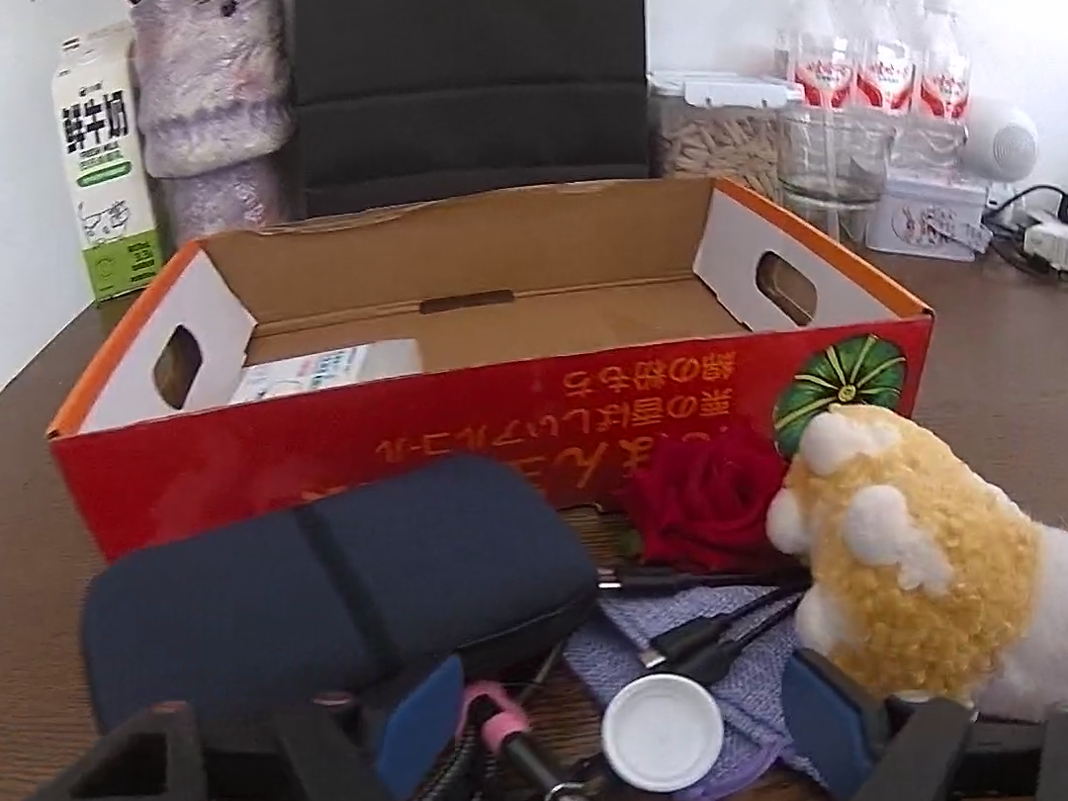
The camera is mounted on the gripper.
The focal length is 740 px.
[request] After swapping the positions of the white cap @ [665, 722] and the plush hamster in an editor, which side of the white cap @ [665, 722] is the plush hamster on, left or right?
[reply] left
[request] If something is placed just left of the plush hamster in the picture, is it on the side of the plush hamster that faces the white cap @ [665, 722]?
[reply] yes
